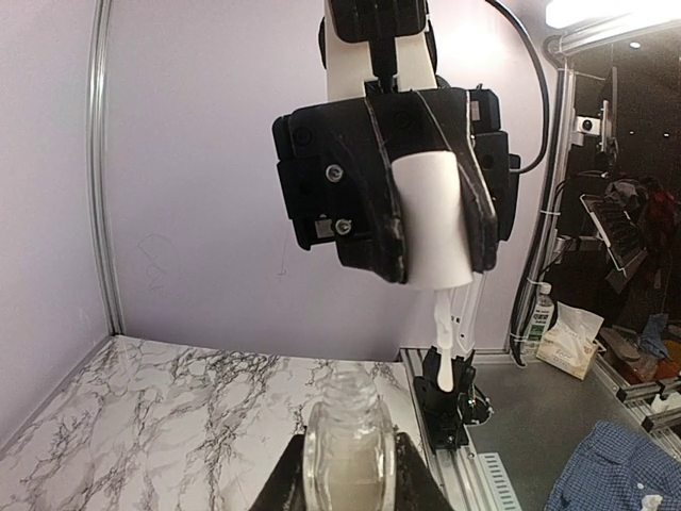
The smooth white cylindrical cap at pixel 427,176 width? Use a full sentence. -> To fit around the smooth white cylindrical cap at pixel 427,176, the fingers should spread 13 mm.
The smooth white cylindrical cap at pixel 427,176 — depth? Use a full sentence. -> Relative to the camera, the smooth white cylindrical cap at pixel 427,176 sits at a depth of 76 mm.
